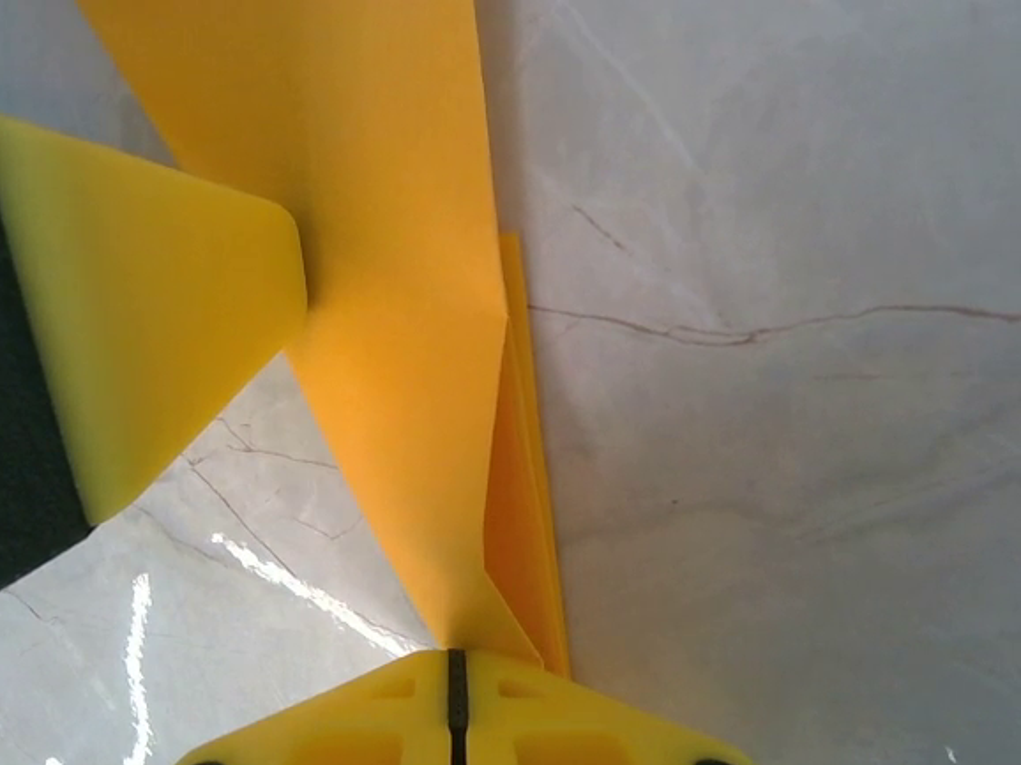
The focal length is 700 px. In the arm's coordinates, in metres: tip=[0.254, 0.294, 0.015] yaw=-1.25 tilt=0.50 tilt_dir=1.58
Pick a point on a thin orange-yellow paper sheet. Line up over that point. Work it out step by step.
Thin orange-yellow paper sheet: pixel (336, 110)
Where the gripper would land: (478, 663)
Offset right in the image: about -0.015 m
Offset up in the image: about 0.072 m
Image right, in the arm's axes = (cos(yaw), sin(yaw)) = (cos(-1.25), sin(-1.25)) = (0.315, -0.949)
Image up, in the arm's axes = (-sin(yaw), cos(yaw)) = (0.949, 0.315)
Move = offset right * image right + offset up * image up = -0.015 * (0.315, -0.949) + 0.072 * (0.949, 0.315) = (0.064, 0.037) m
New position = tip + move = (0.254, 0.294) + (0.064, 0.037) = (0.318, 0.331) m
Distance to move = sqrt(0.064^2 + 0.037^2) = 0.074 m
Lined up to begin with (within 0.02 m)? 0.074 >= 0.02, so no
